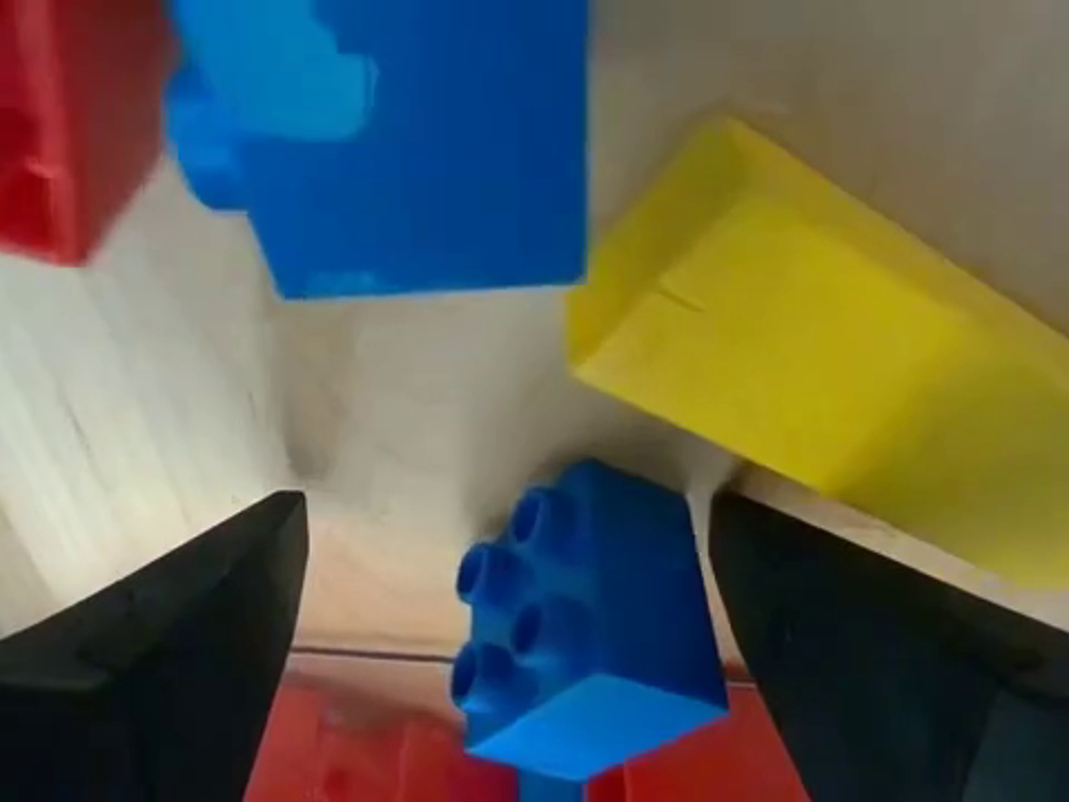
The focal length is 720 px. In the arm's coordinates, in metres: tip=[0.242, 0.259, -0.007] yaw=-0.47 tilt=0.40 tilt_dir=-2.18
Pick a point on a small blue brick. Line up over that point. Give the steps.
Small blue brick: pixel (591, 613)
Where the gripper would land: (518, 533)
Gap right in the picture ≈ 0.008 m
Gap up in the picture ≈ 0.013 m, ignoring height (the point only appears below the landing spot because of the viewpoint)
Picture right, in the arm's axes = (cos(yaw), sin(yaw)) = (cos(-0.47), sin(-0.47)) = (0.892, -0.453)
Picture up, in the arm's axes = (-sin(yaw), cos(yaw)) = (0.453, 0.892)
Move = gap right × picture right + gap up × picture up = 0.008 × (0.892, -0.453) + 0.013 × (0.453, 0.892) = (0.013, 0.008) m
New position = tip + move = (0.242, 0.259) + (0.013, 0.008) = (0.255, 0.267) m
Length of the move = √(0.013² + 0.008²) = 0.015 m
Already lined up (within 0.02 m)? 0.015 < 0.02, so yes
